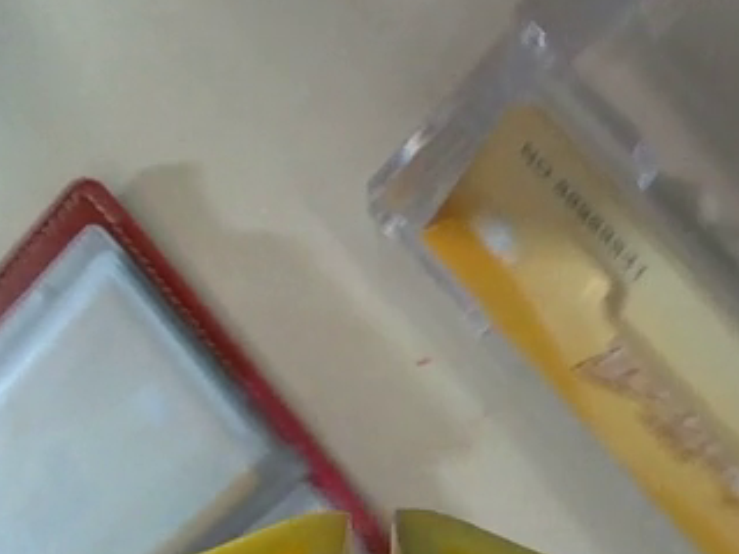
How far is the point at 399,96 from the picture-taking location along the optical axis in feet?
0.586

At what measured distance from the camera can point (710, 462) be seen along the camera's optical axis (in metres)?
0.138

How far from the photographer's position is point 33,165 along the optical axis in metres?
0.210

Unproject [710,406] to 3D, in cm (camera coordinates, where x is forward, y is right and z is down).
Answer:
(13.1, 4.8, 1.8)

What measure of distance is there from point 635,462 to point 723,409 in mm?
31

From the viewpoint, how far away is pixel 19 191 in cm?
21.2

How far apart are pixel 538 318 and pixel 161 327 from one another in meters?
0.082

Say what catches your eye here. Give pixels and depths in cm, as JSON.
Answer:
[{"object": "orange card", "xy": [677, 374], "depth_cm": 13.2}]

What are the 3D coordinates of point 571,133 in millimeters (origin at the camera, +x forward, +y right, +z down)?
(122, 27, -19)

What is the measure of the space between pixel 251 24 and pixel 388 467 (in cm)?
9.6

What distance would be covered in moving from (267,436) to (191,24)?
88 millimetres

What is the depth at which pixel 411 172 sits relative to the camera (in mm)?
176

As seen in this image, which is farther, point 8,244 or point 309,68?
point 8,244

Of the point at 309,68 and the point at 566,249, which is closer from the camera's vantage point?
the point at 566,249

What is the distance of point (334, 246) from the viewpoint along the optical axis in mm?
187

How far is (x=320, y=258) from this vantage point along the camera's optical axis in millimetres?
188

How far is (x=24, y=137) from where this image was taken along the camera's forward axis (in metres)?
0.209

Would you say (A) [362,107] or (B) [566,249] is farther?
(A) [362,107]
